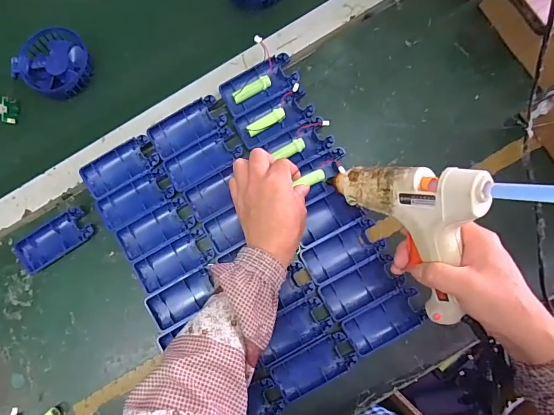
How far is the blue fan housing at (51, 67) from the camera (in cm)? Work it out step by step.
Edge pixels: (10, 63), (92, 63)
Physical size ≈ 10.8 cm
Size in the image = 92 - 10 = 82 px
Focal length ≈ 370 px
Distance = focal length × physical size / size in the image = 370 × 10.8 / 82 = 48.7 cm
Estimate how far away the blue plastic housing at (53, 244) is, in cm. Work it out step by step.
Edge pixels: (22, 267), (90, 224)
Physical size ≈ 10.1 cm
Size in the image = √((90 - 22)² + (267 - 224)²) = 80 px
Distance = focal length × physical size / size in the image = 370 × 10.1 / 80 = 46.7 cm
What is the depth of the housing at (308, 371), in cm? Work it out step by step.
Edge pixels: (276, 385), (351, 345)
Physical size ≈ 9.8 cm
Size in the image = √((351 - 276)² + (385 - 345)²) = 85 px
Distance = focal length × physical size / size in the image = 370 × 9.8 / 85 = 42.7 cm
